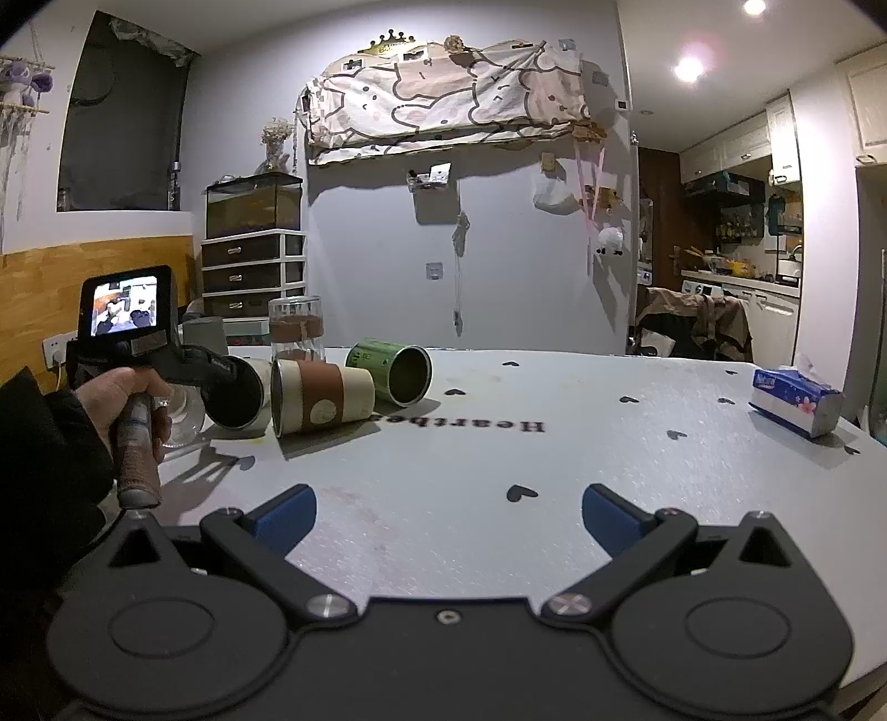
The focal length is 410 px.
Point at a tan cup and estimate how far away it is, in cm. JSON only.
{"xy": [312, 396], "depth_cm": 38.8}
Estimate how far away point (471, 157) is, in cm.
119.4
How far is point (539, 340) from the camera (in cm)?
135.2
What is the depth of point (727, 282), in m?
2.230
